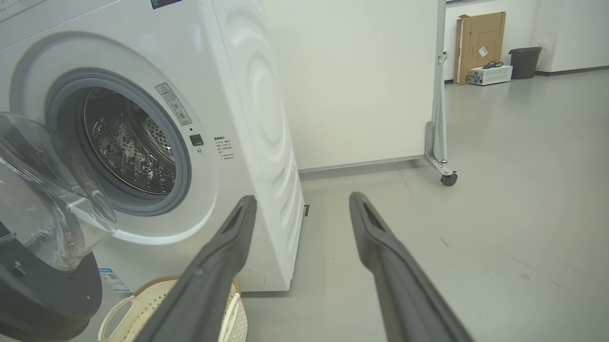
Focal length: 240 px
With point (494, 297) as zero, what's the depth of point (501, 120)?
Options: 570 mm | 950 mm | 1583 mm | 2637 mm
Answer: 950 mm
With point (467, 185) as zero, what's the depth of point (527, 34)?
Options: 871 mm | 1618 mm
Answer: 1618 mm
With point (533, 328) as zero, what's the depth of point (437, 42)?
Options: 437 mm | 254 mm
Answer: 437 mm
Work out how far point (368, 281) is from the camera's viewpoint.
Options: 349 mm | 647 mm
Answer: 647 mm
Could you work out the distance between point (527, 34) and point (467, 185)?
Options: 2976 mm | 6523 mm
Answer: 2976 mm
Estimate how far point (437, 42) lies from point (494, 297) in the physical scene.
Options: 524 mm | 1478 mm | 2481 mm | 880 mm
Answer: 880 mm
